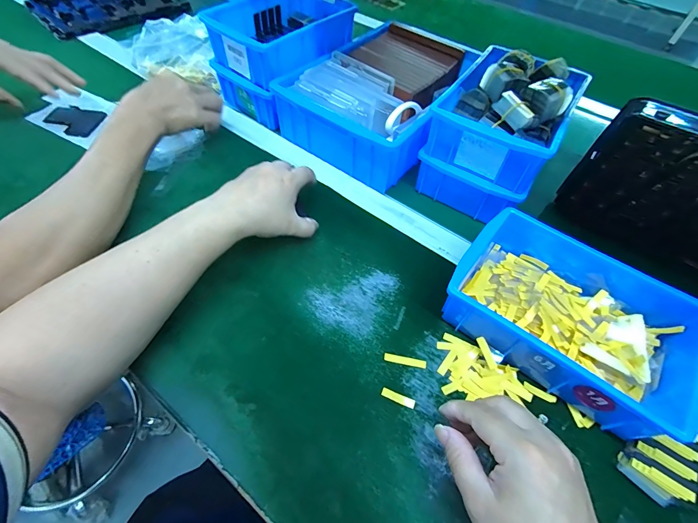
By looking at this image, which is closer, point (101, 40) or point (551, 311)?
point (551, 311)

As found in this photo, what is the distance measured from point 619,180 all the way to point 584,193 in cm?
6.7

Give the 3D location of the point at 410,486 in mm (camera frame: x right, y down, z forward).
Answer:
(49, 177, 268)

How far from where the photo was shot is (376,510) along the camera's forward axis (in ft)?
0.843

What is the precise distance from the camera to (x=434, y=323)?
1.148ft

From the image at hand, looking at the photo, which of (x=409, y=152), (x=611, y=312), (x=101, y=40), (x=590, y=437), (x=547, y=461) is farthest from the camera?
(x=101, y=40)

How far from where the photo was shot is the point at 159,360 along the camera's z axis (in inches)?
11.83

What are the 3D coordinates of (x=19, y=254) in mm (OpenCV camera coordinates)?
(-282, -6, 292)

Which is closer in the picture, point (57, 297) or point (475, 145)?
point (57, 297)

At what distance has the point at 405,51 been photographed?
558mm

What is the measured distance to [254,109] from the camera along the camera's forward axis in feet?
1.711

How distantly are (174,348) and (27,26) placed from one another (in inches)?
33.51

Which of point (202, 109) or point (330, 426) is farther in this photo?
point (202, 109)

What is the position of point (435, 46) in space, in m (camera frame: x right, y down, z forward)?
(0.142, -0.355, 0.562)

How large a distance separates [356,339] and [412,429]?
0.304 feet

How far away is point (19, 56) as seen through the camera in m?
0.456

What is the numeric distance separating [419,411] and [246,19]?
0.589m

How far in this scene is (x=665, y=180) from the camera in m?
0.294

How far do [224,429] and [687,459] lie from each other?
382mm

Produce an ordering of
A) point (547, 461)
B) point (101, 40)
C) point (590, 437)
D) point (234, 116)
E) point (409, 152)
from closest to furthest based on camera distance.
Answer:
point (547, 461) < point (590, 437) < point (409, 152) < point (234, 116) < point (101, 40)

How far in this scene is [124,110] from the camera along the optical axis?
0.392 metres

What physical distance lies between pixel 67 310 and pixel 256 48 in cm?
36.9

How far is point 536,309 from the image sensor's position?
329 mm
